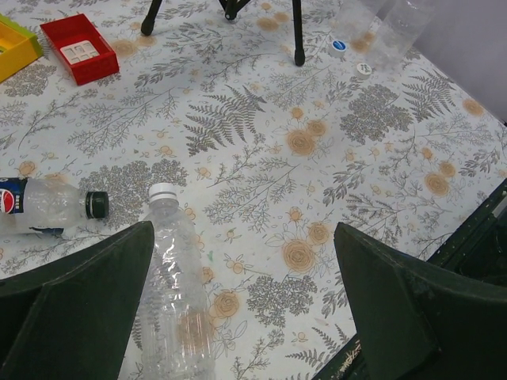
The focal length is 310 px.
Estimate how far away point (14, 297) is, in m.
0.064
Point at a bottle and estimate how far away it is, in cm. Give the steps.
Location: (36, 206)
Endpoints: (54, 180), (54, 233)
Size in the image = 233 - 180 = 53 px
True size: about 5.6 cm
Distance = focal length * true size / size in the image = 310 * 5.6 / 53 = 32.8 cm
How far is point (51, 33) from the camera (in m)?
0.447
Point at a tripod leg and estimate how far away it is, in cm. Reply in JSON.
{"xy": [146, 28], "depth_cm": 49.3}
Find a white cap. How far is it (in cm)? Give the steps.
Location: (162, 190)
Endpoints: (149, 193), (175, 190)
Size in the image = sqrt((175 - 149)^2 + (193 - 190)^2) = 26 px
True size: about 2.8 cm
Distance = focal length * true size / size in the image = 310 * 2.8 / 26 = 33.4 cm
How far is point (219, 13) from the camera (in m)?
0.562
